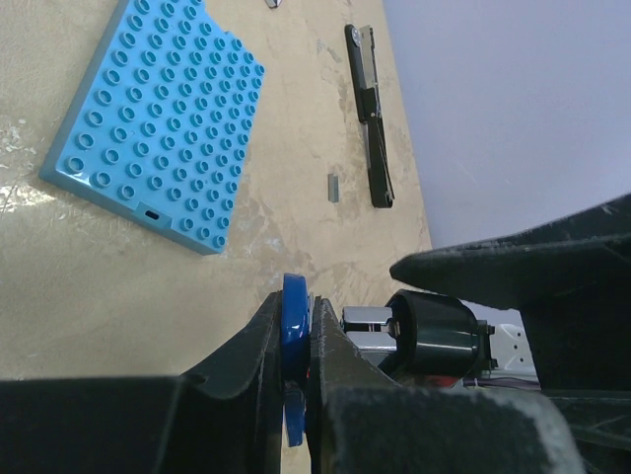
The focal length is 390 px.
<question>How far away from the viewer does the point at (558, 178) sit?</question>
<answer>About 73.6 cm.</answer>
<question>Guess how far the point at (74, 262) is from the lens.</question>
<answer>About 22.3 cm.</answer>
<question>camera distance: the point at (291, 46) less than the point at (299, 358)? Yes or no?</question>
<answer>No.</answer>
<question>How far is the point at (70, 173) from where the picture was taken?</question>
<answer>About 20.9 cm.</answer>
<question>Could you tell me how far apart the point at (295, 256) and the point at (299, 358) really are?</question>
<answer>About 30.8 cm.</answer>
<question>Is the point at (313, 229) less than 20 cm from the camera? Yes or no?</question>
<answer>No.</answer>
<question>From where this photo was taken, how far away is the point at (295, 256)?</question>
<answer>About 41.5 cm.</answer>
